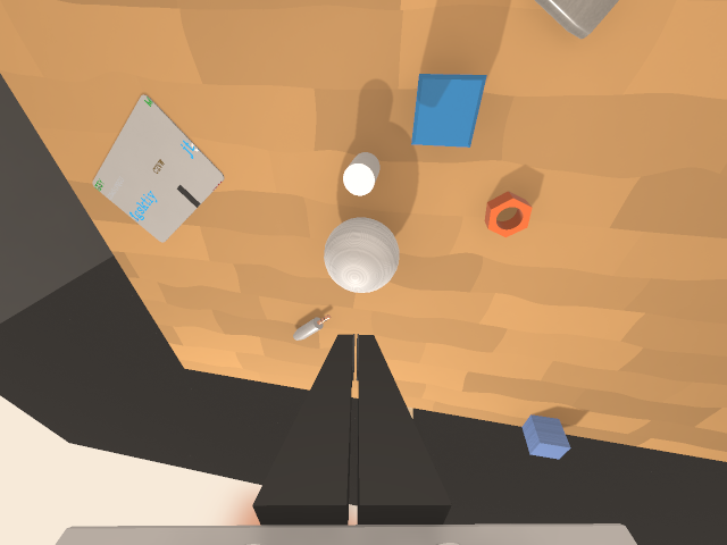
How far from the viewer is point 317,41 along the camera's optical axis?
11.9 centimetres

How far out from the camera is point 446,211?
15.5 centimetres

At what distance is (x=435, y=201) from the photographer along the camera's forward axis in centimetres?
15.2

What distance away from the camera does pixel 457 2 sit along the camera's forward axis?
10.5cm

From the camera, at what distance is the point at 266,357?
0.272 metres

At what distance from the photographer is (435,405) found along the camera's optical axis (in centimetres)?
27.4

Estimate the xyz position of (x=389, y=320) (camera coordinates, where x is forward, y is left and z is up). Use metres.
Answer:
(0.214, -0.020, -0.038)

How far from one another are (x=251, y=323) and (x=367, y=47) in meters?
0.216

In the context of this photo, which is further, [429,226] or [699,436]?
[699,436]

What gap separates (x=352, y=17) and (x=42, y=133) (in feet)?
0.660

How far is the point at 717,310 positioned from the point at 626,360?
0.058m

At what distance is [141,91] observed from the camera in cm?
14.3

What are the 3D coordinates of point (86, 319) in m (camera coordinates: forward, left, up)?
(1.939, 1.973, -0.336)

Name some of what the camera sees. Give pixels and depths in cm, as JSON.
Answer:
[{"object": "card", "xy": [156, 172], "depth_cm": 16.9}, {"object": "plug", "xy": [310, 328], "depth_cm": 21.9}, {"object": "ball", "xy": [361, 254], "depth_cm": 13.4}, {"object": "nut", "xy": [509, 224], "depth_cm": 14.8}, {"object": "cube", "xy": [446, 109], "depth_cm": 10.6}, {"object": "cap", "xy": [361, 174], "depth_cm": 12.8}]

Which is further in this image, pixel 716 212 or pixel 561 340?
pixel 561 340

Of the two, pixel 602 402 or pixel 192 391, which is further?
pixel 192 391

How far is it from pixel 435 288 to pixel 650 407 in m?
0.213

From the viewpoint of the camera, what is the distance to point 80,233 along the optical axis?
0.457 meters
